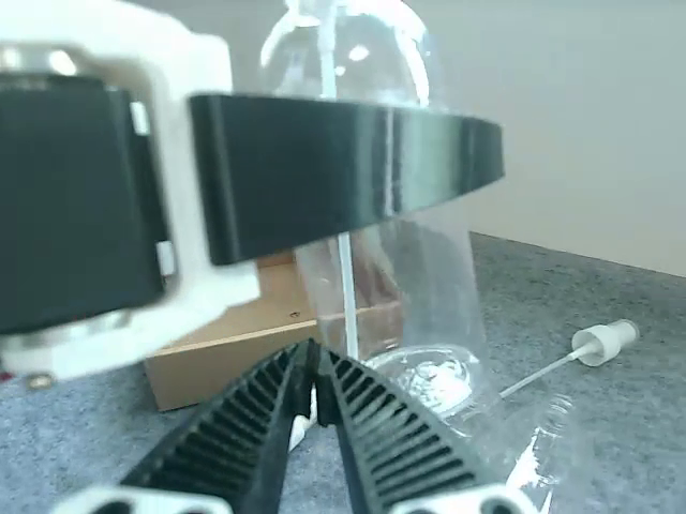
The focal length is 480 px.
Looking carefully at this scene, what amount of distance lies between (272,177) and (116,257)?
0.022 metres

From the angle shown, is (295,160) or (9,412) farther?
(9,412)

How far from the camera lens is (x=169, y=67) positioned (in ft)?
0.201

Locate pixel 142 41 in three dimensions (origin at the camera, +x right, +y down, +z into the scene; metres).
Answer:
(-0.026, -0.027, 0.060)

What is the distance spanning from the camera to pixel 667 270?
39.5 centimetres

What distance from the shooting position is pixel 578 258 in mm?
417

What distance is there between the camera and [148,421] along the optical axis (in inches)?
10.46

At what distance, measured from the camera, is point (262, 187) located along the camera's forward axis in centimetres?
6.5

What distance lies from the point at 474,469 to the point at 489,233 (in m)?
0.401

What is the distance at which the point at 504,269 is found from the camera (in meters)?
0.404

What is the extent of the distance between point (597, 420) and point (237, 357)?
0.199 m

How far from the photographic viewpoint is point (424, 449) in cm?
8.7

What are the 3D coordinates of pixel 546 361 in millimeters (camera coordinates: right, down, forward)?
(120, 65, 305)

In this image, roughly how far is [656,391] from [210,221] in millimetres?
302

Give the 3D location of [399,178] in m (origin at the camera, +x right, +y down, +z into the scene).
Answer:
(0.007, -0.012, 0.075)

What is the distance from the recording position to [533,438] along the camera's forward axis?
0.252 metres

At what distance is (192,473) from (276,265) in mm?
333

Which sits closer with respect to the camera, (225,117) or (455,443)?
(225,117)

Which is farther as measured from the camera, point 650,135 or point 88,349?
point 650,135

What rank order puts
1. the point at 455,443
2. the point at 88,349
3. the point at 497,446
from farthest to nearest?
the point at 497,446
the point at 455,443
the point at 88,349

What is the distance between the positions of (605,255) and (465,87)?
0.188m

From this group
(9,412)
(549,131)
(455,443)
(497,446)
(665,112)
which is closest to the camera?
(455,443)

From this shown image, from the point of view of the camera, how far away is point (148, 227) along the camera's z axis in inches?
2.42
